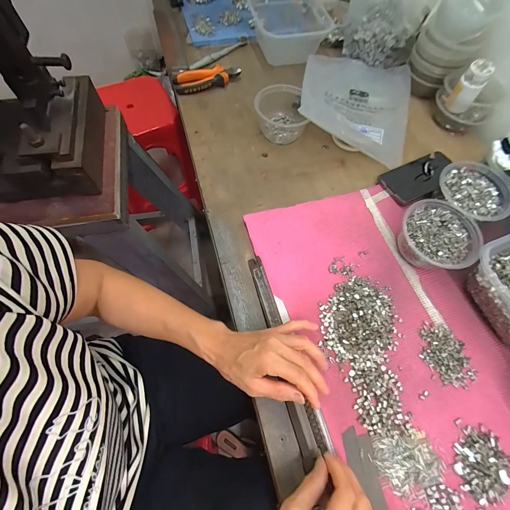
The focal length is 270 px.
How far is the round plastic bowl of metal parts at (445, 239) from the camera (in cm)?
42.4
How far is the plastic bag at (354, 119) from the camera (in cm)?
55.4
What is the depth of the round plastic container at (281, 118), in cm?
53.5
